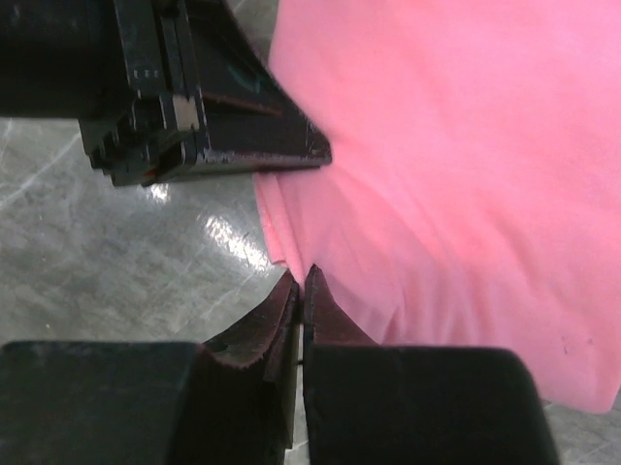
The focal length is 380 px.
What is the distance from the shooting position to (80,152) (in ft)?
0.767

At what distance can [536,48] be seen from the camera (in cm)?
18.0

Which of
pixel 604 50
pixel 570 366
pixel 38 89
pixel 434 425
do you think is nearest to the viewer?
pixel 434 425

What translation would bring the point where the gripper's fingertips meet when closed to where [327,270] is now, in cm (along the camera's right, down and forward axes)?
(1.0, 0.3, 5.4)

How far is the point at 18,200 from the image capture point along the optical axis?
241 mm

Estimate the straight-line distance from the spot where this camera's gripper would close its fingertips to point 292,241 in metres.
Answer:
0.058

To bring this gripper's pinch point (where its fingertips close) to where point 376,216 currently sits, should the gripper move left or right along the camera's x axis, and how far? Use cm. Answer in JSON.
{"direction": "right", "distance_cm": 3.6}

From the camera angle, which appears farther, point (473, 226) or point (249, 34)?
point (249, 34)

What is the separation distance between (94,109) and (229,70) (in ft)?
0.172

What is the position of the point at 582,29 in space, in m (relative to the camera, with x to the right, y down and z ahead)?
(0.123, -0.094, 0.175)

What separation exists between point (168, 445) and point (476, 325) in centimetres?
19.7

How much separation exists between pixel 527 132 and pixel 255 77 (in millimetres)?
132

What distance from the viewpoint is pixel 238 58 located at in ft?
0.513

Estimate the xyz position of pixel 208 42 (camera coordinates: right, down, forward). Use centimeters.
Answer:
(-4.2, -7.3, 14.6)

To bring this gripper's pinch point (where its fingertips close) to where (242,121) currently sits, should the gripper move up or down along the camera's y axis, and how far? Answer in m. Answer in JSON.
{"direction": "up", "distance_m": 0.062}

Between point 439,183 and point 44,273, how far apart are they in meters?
0.249

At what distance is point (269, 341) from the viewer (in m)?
0.079

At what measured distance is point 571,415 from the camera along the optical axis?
212 mm

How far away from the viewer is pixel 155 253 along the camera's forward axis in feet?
0.765

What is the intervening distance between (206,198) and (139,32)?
126 millimetres

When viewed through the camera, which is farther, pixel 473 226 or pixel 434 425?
pixel 473 226

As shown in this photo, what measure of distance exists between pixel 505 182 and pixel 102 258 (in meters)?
0.237

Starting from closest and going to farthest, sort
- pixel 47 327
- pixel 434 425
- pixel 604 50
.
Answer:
pixel 434 425 < pixel 604 50 < pixel 47 327

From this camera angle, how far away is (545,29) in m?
0.178

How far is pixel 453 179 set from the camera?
0.191 m

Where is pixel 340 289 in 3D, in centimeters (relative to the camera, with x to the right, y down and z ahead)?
(1.2, 3.1, 20.3)

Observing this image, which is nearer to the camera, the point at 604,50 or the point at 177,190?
the point at 604,50
